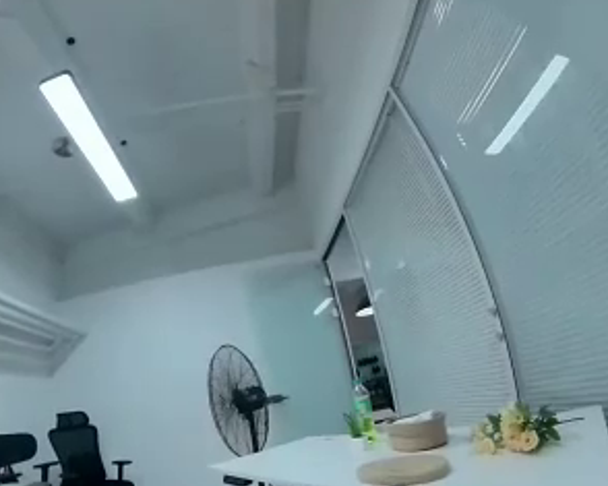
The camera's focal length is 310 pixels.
depth separation the spot at pixel (191,54) to the spot at pixel (267,110): 0.56 m
the spot at pixel (331,199) depth value: 2.89 m
the box at (416,429) camera range: 0.81 m
the spot at pixel (183,400) depth (from camera): 2.55 m
more distant of the spot at pixel (255,94) / the spot at pixel (309,315): the spot at pixel (309,315)
the spot at pixel (56,323) observed depth: 2.29 m
the spot at pixel (191,54)–the box at (416,429) distance: 2.74 m
